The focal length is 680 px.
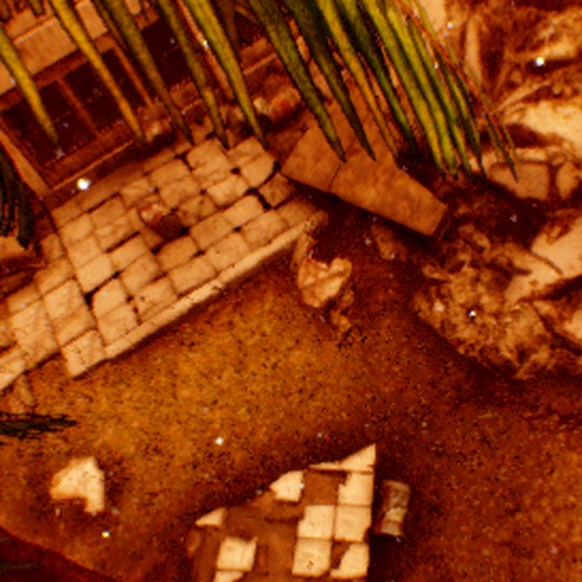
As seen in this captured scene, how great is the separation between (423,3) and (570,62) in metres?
3.56

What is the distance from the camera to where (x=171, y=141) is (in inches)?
652

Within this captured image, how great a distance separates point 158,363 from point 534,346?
266 inches

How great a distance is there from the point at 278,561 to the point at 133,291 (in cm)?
652

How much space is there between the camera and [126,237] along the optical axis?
598 inches

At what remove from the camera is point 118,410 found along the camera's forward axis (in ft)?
40.8

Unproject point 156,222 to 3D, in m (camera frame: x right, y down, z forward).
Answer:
(-2.67, -1.29, 14.16)

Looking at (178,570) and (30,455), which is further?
(30,455)

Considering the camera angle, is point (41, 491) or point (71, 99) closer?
point (41, 491)

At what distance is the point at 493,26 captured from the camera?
1389 cm

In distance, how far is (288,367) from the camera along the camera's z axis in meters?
11.8

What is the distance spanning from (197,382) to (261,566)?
11.9 feet

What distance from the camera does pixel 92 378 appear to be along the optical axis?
43.1 ft

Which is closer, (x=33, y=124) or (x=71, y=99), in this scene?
(x=71, y=99)

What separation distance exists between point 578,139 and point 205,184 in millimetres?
7745

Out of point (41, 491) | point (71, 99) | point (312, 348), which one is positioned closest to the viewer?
point (312, 348)

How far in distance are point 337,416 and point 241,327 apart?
2.64 metres

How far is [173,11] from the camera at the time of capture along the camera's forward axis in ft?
6.21

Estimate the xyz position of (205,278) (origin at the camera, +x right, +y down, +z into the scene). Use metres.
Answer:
(-1.63, -0.18, 13.52)

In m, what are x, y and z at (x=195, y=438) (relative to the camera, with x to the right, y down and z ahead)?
(-1.63, 2.58, 11.65)

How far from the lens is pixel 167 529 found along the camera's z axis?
441 inches

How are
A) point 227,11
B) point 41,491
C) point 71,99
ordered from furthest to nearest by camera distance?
point 71,99
point 41,491
point 227,11

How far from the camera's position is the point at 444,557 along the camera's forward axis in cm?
949
